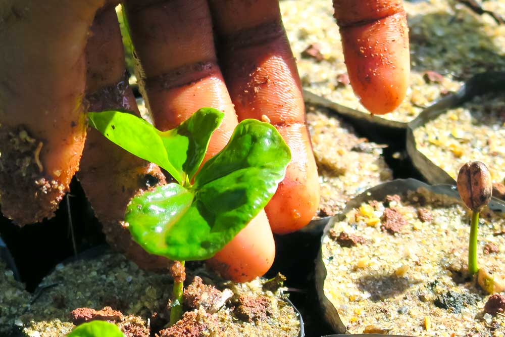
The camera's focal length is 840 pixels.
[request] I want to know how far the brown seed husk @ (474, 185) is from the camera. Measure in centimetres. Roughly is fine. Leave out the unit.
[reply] 20
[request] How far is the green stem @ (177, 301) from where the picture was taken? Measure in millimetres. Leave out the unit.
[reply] 191
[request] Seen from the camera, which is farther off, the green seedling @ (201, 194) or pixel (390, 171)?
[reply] pixel (390, 171)
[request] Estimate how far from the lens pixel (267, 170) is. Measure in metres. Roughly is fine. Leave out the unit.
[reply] 0.17
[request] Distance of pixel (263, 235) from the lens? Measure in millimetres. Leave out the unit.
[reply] 200
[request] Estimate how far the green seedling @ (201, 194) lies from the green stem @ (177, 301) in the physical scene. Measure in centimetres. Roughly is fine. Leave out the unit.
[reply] 3
